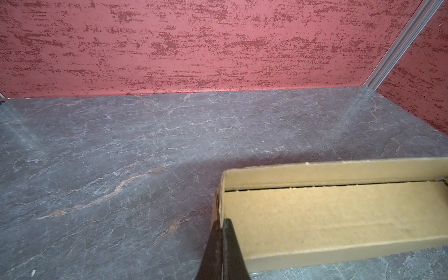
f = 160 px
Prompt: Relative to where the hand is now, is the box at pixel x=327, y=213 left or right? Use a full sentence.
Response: Relative to the gripper, the box at pixel x=327, y=213 is on the right.

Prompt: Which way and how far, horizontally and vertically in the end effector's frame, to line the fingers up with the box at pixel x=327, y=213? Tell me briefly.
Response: The gripper should go 0.096 m right and 0.032 m down.

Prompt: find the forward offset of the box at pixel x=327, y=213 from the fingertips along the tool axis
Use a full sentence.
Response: The axial distance from the jaws to the box at pixel x=327, y=213 is 0.036 m.

